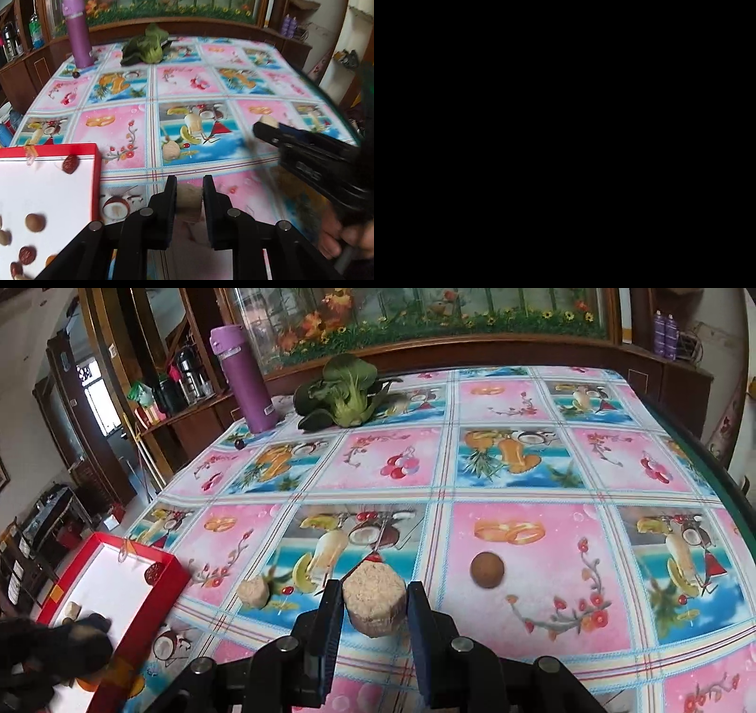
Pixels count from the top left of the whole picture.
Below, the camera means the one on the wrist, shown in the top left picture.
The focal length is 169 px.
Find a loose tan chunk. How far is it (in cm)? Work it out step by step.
Position in the image: (170, 150)
Edge pixels: (170, 140), (172, 160)
Size in pixels = √((172 - 170)² + (160 - 140)²) = 20 px
True size ≈ 2.6 cm
Depth = focal length × true size / size in pixels = 169 × 2.6 / 20 = 22.0 cm
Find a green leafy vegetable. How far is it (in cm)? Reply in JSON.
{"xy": [145, 48], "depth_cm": 35.4}
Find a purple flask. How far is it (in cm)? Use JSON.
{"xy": [77, 32], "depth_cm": 30.8}
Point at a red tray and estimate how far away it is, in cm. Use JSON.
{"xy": [97, 177], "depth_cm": 17.7}
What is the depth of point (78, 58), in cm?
36.3
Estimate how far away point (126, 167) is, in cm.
20.1
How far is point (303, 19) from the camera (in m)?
1.041
